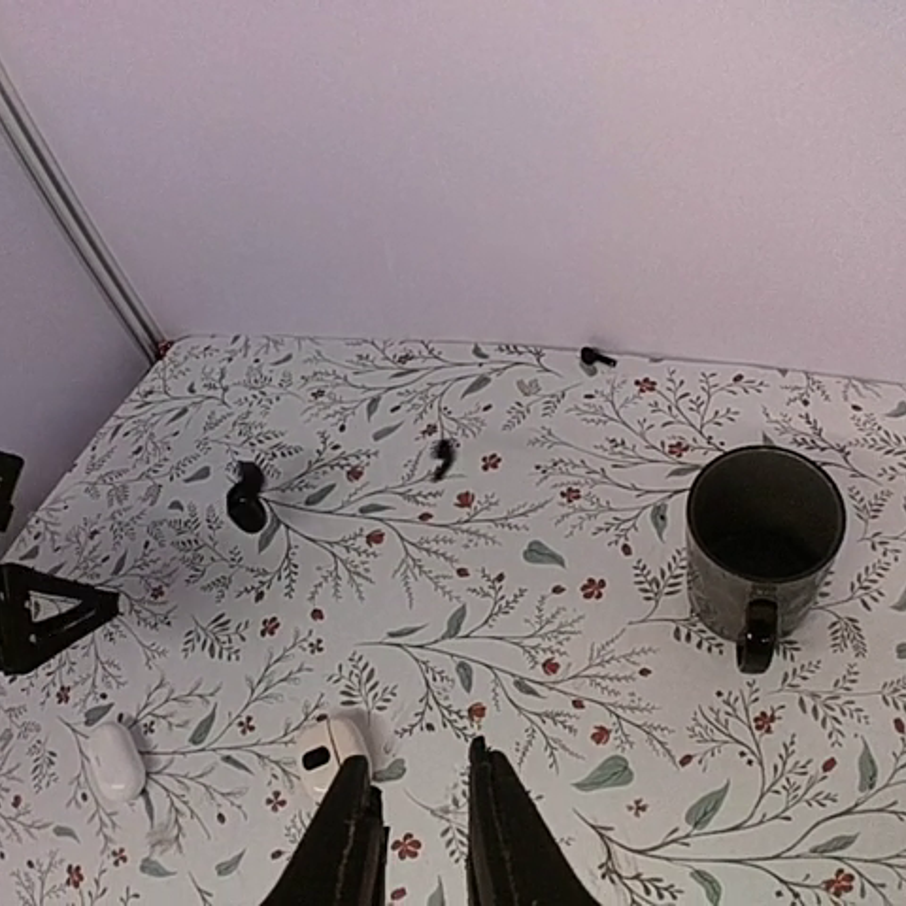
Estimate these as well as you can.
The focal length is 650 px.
Does the end effector have to travel left to line up with the mug?
(A) No (B) Yes
Answer: A
What's the range from the camera to the mug?
(A) 0.350 meters (B) 0.619 meters
Answer: A
